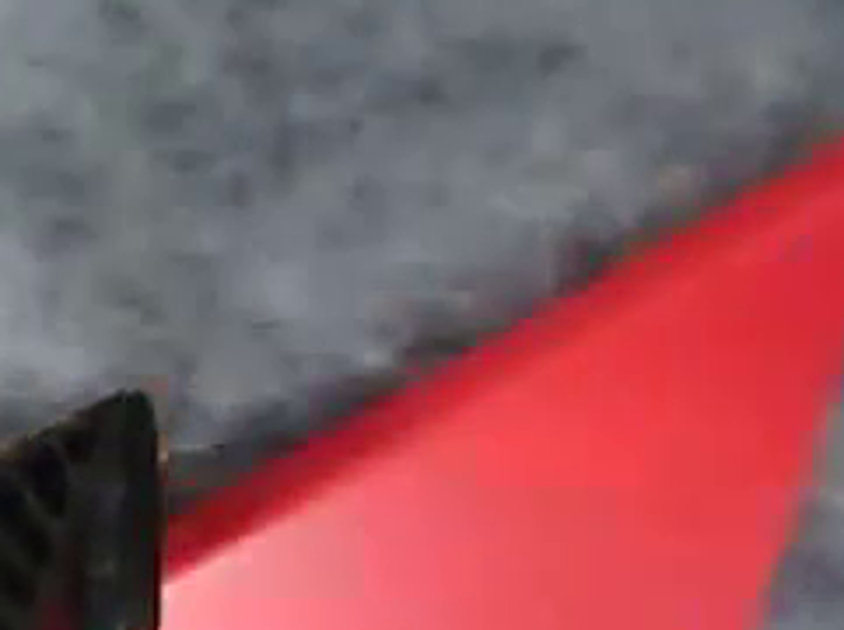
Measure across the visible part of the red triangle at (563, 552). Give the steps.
Actual size ≈ 3.9 cm
Endpoints: (291, 452), (757, 624)
Apparent size = √((757 − 291)² + (624 − 452)²) = 497 px
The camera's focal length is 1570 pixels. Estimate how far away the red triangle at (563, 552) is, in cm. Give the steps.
Depth = focal length × actual size / apparent size = 1570 × 3.9 / 497 = 12.3 cm
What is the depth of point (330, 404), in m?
0.128
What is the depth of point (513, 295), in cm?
12.4
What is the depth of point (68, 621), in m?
0.107
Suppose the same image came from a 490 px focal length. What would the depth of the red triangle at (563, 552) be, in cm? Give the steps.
Depth = focal length × actual size / apparent size = 490 × 3.9 / 497 = 3.8 cm
